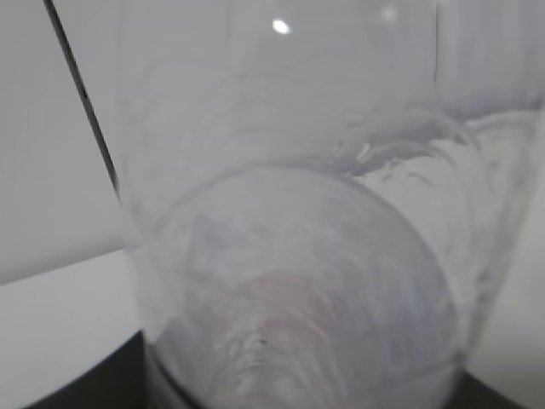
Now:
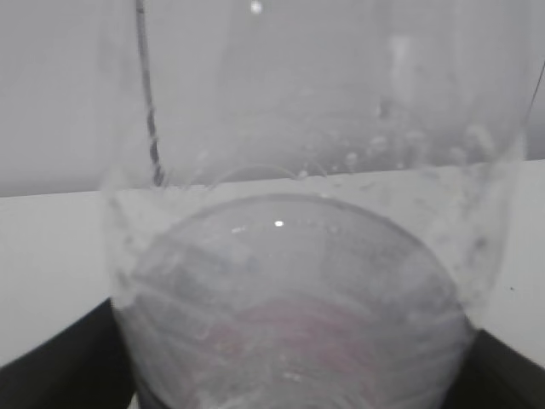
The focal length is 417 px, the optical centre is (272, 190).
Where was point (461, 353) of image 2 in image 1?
on the gripper
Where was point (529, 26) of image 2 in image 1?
[414, 46]
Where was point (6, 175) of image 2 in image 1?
[13, 266]
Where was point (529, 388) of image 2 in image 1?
on the gripper
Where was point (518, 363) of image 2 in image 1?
on the gripper
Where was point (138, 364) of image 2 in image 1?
on the gripper
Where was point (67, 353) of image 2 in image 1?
on the gripper
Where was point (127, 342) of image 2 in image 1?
on the gripper
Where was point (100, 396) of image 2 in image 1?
on the gripper
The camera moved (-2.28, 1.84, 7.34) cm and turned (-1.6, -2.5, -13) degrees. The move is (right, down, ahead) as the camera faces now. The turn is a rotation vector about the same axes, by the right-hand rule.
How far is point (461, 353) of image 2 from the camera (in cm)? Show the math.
In image 1: it moves with the camera, so can't triangulate
Depth by eye ≈ 8.8 cm
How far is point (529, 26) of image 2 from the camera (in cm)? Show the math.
In image 1: (414, 46)
Lens distortion: small
Corrected for the turn = (414, 46) rotated by (1.6, 2.5, 13) degrees = (467, 69)
Parallax in x = 467 - 529 = -62 px
Pixels from centre = 467 - 272 = 195 px
Depth = (focal length * move right - pixels from centre * move ahead) / parallax = (417 * (-2.28) - 195 * 7.34) / (-62) = (-950.76 - 1431.3) / (-62) = -2382.06 / (-62) = 38.4 cm
